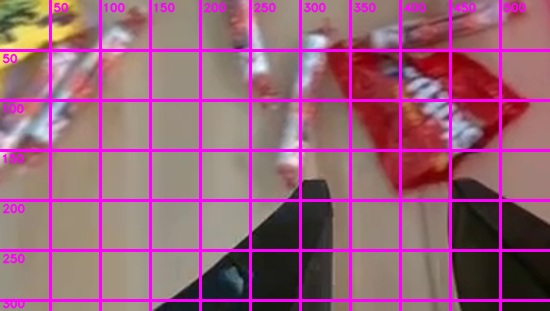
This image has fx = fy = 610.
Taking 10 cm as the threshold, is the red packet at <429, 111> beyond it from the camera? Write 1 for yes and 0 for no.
1

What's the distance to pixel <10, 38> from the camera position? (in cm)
28.6 cm

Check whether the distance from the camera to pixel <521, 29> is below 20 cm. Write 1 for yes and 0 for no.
0

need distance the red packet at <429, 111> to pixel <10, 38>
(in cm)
19.1 cm

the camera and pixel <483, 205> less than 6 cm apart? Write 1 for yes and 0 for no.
0

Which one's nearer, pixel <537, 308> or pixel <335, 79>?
Pixel <537, 308>

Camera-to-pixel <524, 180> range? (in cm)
26.3 cm

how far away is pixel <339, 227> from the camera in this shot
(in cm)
27.1 cm

